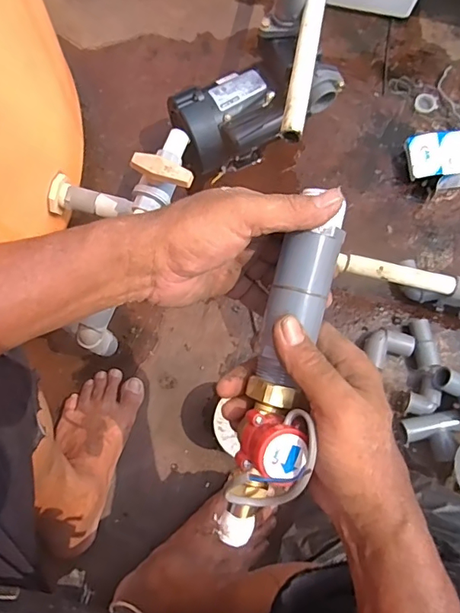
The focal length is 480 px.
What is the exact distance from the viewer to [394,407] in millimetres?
741

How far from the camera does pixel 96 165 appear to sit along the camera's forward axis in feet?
2.702

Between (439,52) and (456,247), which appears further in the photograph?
(439,52)

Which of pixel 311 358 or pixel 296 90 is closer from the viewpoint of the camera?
pixel 311 358

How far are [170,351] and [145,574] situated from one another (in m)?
0.307

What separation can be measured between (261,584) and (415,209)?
629mm

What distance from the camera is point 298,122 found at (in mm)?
572

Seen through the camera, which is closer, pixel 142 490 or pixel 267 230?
pixel 267 230

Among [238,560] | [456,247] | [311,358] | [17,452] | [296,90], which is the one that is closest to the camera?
[311,358]

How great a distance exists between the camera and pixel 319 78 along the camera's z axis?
2.172 feet

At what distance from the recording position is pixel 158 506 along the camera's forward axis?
697 mm

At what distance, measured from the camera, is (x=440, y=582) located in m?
0.281

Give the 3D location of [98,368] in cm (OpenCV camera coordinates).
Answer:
(-20.5, 9.6, 73.4)

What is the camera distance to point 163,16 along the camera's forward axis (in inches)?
35.06

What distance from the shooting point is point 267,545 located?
67.0 centimetres

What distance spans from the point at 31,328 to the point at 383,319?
61.1cm

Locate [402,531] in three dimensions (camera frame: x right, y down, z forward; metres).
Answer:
(0.099, 0.130, 0.285)

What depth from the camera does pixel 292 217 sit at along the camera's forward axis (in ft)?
0.982

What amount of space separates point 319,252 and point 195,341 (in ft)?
1.483

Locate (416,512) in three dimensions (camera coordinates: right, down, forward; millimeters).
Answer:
(110, 122, 292)

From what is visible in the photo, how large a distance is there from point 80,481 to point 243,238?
0.432 m

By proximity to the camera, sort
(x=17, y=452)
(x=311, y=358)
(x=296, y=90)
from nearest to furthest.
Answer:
1. (x=311, y=358)
2. (x=17, y=452)
3. (x=296, y=90)

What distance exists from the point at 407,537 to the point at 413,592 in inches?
1.11
